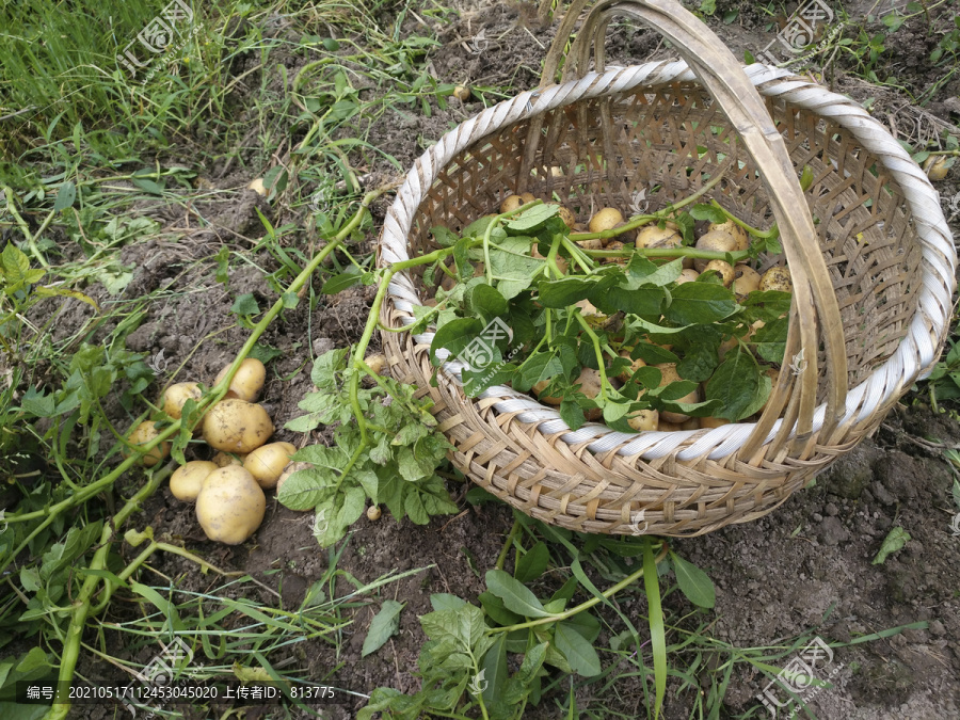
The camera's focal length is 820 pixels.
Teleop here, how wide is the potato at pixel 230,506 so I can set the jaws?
0.058m
